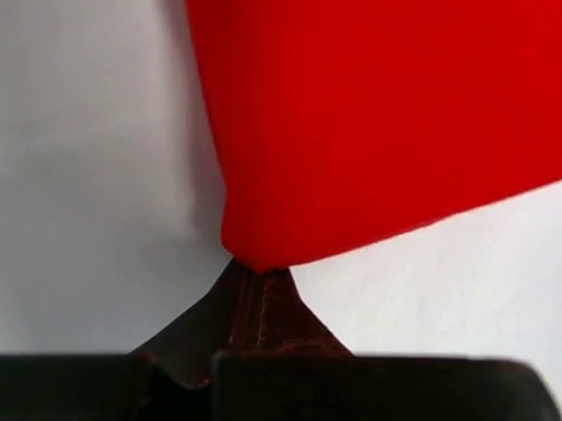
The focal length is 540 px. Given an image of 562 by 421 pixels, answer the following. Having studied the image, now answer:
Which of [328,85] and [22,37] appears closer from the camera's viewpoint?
[22,37]

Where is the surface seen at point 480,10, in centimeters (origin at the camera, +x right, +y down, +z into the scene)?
(5.2, -5.3, 14.1)

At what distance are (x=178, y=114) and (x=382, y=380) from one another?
99 mm

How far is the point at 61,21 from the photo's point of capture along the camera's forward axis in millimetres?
103

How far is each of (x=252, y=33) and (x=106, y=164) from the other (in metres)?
0.04

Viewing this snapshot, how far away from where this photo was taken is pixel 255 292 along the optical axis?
0.11 metres

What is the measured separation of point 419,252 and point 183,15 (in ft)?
0.38

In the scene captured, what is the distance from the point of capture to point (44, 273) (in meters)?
0.13

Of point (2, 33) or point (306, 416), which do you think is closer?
point (306, 416)

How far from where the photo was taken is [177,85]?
0.392 feet

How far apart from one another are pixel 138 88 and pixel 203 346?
60 mm

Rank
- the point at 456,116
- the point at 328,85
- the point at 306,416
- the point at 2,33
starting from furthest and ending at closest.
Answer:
the point at 456,116 > the point at 328,85 > the point at 2,33 > the point at 306,416

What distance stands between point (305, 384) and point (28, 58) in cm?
9.5

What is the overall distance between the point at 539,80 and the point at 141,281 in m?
0.13

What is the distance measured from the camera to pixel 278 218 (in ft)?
0.46

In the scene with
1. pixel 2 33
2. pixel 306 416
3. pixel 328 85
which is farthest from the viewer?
pixel 328 85

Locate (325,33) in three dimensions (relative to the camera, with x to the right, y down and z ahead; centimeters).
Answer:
(1.0, -4.1, 12.4)

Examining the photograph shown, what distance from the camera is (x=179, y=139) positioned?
0.13 m

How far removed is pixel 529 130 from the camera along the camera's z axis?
0.566 ft

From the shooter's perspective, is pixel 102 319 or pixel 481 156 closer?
pixel 102 319

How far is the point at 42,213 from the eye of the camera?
120mm

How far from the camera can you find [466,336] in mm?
229

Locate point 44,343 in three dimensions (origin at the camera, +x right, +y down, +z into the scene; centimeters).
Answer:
(-6.0, 3.4, 13.6)
